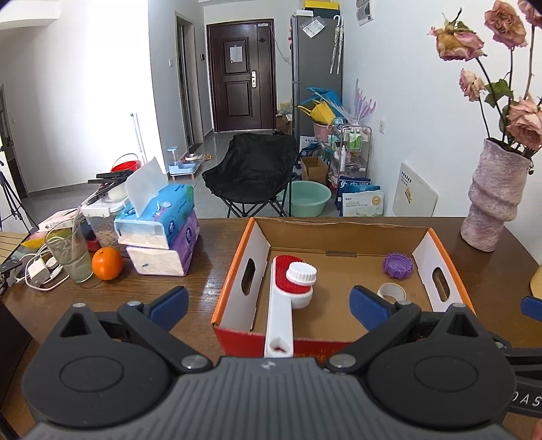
Question: Along the viewing direction, how far away is point (253, 294) (centimeters)?
Answer: 36.1 centimeters

Question: Along the viewing direction, how far away is point (375, 75) (centimeters)?
Answer: 156.6 centimeters

Question: Along the viewing direction, how far away is point (460, 251) (centimeters)?
Answer: 44.1 centimeters

Question: Along the viewing direction, how far away is point (431, 171) (centimeters)?
Answer: 104.1 centimeters

Question: Along the viewing direction, how far away is point (242, 86) (centimeters)?
Answer: 402.2 centimeters

